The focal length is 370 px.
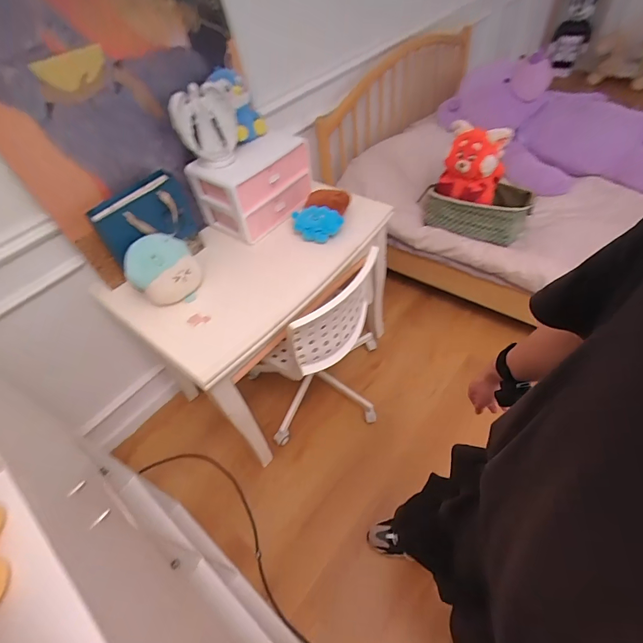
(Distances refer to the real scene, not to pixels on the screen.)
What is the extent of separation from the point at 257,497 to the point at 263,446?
22.2 cm

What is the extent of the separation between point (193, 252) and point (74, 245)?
1.145ft

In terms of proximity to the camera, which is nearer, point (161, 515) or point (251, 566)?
point (161, 515)

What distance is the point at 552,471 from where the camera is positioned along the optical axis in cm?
30.2

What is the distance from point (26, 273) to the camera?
1157 mm

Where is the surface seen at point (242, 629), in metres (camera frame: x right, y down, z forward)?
(-0.177, 0.687, 0.828)

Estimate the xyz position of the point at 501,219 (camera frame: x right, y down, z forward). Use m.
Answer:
(0.743, -0.419, 1.531)

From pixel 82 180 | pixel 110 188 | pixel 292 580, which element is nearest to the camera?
pixel 82 180

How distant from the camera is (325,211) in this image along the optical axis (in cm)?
123.9

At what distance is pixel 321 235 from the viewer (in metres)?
1.272

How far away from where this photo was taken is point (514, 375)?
2.037 feet

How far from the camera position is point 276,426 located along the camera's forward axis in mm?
1584

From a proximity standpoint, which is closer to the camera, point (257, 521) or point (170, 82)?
point (170, 82)

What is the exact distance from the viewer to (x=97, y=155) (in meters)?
1.080

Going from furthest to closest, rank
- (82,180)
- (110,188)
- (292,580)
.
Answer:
(292,580) > (110,188) > (82,180)

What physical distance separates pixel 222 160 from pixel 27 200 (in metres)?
0.540

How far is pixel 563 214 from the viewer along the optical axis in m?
1.660

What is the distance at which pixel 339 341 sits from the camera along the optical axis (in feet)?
4.239

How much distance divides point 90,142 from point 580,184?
2006 millimetres

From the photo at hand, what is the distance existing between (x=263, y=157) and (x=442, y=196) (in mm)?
852

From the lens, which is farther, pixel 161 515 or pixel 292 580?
pixel 292 580

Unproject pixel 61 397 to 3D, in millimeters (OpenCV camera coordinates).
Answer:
(-997, 291, 1419)

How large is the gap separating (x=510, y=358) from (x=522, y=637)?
394 mm
